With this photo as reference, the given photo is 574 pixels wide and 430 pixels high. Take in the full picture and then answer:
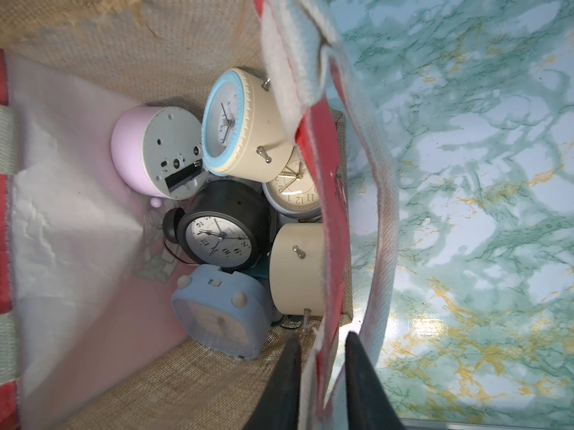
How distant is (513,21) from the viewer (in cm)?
24.3

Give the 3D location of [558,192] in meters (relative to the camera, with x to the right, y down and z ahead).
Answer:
(0.292, -0.023, 0.230)

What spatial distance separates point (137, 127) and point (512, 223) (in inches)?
15.35

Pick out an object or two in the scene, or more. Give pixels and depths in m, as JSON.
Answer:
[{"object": "tan burlap bag", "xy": [181, 383], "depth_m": 0.224}]

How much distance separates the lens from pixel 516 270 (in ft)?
0.803

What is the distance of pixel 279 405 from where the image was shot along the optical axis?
0.205 feet

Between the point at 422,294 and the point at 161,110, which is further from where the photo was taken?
the point at 422,294

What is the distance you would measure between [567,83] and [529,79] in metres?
0.036

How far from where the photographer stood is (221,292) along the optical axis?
24.0 cm

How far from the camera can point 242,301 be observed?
233 mm

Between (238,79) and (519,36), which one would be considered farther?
(519,36)

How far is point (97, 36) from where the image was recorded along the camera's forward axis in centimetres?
15.6

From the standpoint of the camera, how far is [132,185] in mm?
235

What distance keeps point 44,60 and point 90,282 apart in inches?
5.83

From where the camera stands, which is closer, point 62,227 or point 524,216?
point 62,227

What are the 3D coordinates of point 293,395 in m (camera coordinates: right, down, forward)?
(0.002, 0.047, 0.067)

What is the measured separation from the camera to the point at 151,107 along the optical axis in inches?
9.54

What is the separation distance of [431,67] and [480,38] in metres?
0.057
